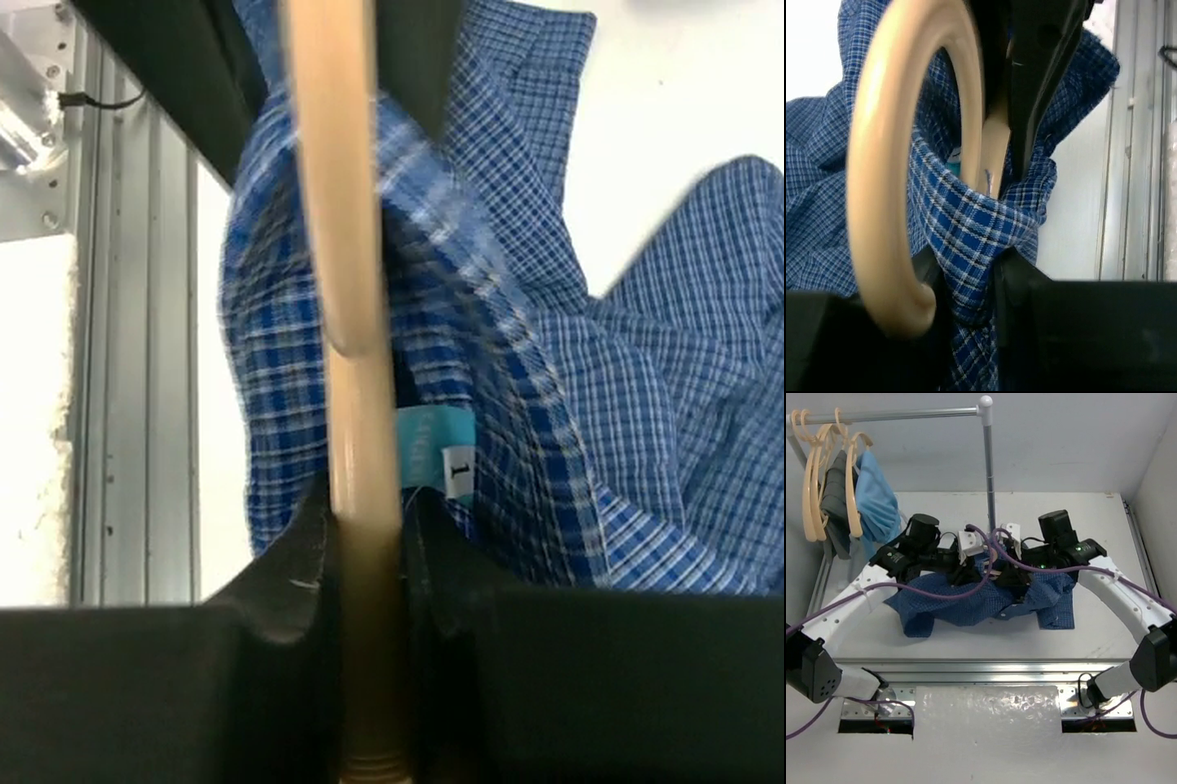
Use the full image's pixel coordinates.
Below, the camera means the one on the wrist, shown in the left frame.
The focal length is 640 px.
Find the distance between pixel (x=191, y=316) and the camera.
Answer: The camera is separated from pixel (x=191, y=316) by 17.0 in.
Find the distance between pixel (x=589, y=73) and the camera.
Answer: The camera is separated from pixel (x=589, y=73) by 17.5 in.
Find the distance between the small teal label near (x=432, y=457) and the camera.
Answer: The camera is separated from the small teal label near (x=432, y=457) by 5.3 in.
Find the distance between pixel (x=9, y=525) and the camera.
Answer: The camera is separated from pixel (x=9, y=525) by 15.3 in.
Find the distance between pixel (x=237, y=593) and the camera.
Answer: The camera is separated from pixel (x=237, y=593) by 3.3 in.
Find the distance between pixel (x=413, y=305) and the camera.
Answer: The camera is separated from pixel (x=413, y=305) by 4.7 in.
